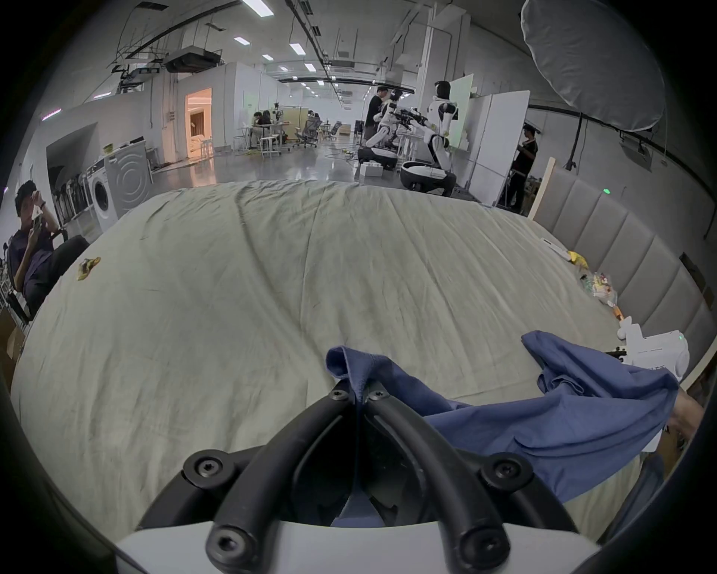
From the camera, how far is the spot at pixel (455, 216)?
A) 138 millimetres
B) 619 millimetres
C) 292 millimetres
B
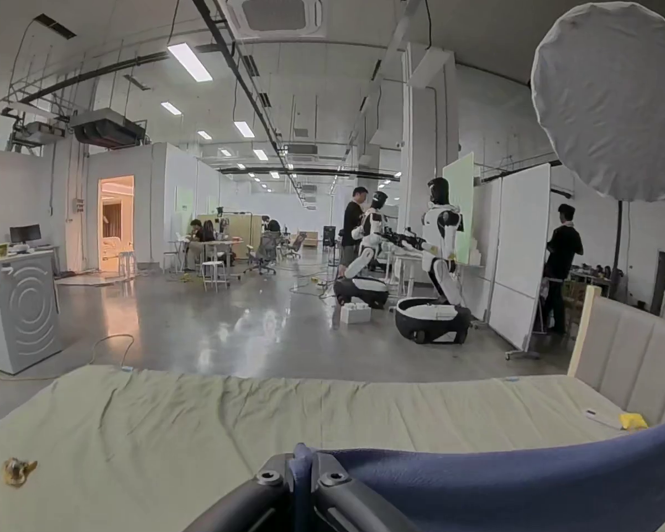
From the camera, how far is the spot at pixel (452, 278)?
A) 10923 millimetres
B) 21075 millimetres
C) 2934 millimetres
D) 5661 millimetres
C
